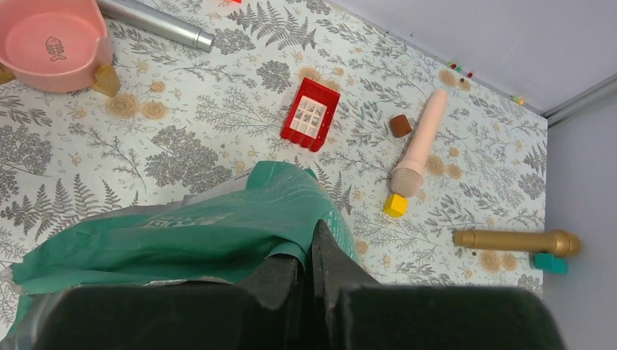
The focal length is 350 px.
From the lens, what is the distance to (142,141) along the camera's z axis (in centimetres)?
46.6

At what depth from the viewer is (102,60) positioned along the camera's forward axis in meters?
0.44

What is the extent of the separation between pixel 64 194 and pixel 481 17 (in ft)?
2.32

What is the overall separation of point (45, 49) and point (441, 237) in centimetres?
61.9

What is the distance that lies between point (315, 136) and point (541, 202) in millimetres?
457

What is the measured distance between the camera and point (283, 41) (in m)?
0.60

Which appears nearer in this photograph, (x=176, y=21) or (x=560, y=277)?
(x=176, y=21)

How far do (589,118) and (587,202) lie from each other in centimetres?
18.2

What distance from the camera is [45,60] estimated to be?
1.442 ft

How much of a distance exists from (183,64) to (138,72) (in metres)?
0.06

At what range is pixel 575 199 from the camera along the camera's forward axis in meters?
0.63

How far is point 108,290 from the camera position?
0.03m

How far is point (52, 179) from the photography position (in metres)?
0.42

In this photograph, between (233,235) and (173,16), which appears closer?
(233,235)

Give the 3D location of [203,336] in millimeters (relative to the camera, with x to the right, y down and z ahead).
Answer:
(-10, 15, 31)

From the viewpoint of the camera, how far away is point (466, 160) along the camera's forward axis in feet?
2.05

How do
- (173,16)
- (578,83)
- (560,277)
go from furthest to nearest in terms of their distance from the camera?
(578,83) > (560,277) > (173,16)

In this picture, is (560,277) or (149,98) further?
(560,277)

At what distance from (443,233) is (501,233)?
0.320 feet

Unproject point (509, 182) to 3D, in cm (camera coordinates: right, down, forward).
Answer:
(37.7, 1.5, 63.6)

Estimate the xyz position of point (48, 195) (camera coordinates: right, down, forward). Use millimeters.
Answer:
(-311, 25, 410)

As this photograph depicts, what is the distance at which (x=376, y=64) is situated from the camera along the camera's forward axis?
2.102 feet

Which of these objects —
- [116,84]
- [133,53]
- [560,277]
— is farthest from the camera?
[560,277]
